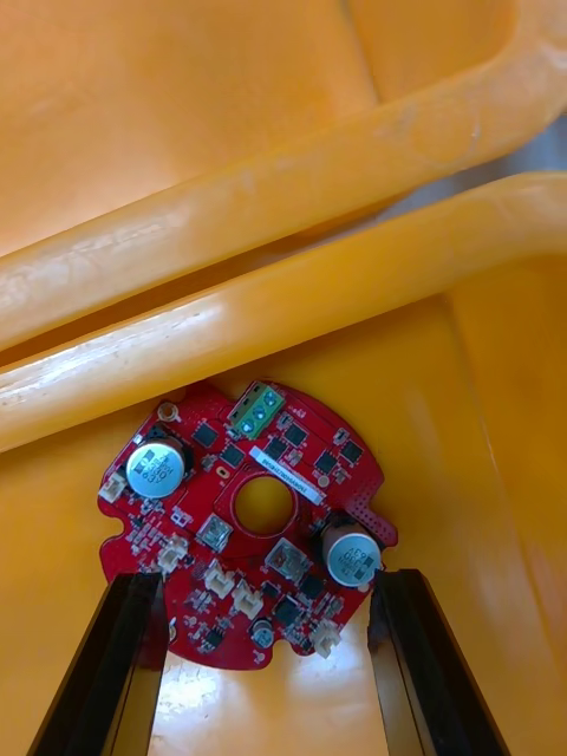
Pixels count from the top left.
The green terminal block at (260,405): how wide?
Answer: approx. 15 millimetres
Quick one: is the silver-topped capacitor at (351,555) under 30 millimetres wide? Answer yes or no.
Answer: yes
